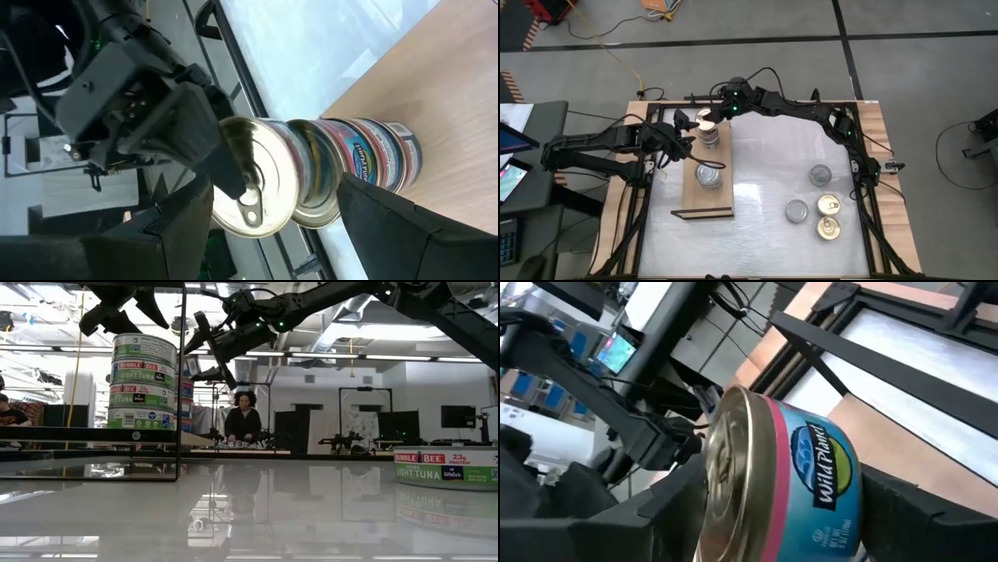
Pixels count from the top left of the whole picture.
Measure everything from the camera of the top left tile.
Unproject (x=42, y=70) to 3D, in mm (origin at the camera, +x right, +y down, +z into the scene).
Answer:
(-152, -53, 181)

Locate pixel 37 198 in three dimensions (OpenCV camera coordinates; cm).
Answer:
(-279.6, 72.3, 324.6)

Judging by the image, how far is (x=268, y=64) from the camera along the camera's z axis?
48.2 cm

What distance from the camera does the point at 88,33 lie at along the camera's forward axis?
0.180m

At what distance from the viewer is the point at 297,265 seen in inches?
17.24

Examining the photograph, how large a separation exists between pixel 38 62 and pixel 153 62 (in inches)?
4.35

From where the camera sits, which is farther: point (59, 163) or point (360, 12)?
point (59, 163)

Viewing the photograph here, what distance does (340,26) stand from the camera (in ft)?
1.145

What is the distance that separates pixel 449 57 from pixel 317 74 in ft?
0.635

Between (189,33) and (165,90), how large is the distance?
2945mm

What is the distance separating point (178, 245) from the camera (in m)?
0.068

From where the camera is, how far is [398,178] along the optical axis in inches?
8.37

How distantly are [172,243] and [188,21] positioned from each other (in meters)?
3.095

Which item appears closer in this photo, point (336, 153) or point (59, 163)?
point (336, 153)

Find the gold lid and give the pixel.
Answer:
[256, 194]

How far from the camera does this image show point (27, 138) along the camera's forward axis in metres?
3.251

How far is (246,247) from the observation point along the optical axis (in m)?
2.256

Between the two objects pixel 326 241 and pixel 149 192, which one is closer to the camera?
pixel 326 241
